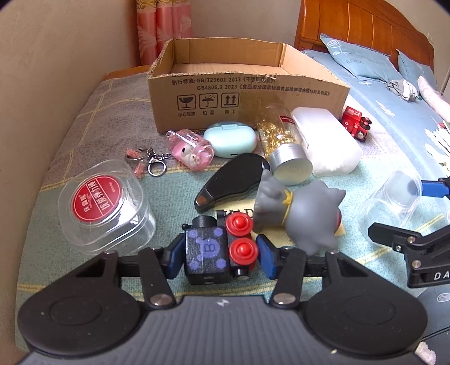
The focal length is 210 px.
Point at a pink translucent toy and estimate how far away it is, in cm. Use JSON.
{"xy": [188, 147], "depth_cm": 19.7}
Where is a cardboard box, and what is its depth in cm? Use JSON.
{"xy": [204, 81], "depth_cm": 19.6}
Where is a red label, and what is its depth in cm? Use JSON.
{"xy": [97, 196], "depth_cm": 13.9}
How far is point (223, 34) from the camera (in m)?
1.111
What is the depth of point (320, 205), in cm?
14.2
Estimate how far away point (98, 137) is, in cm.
23.8
